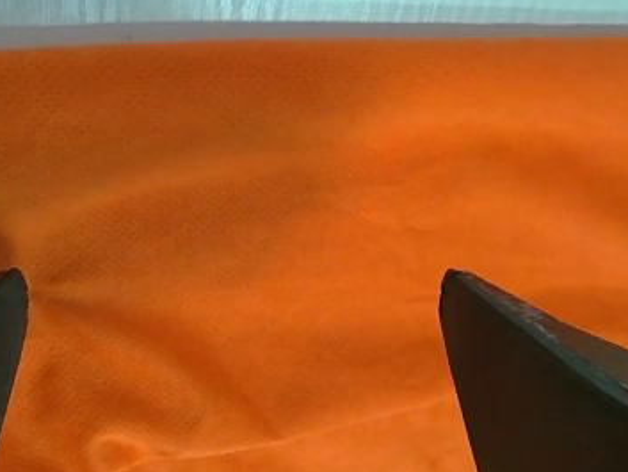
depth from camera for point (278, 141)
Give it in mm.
161 millimeters
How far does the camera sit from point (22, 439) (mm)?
161 millimeters
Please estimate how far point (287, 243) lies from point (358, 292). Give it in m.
0.029 meters
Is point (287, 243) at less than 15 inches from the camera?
yes
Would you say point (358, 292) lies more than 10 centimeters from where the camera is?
yes
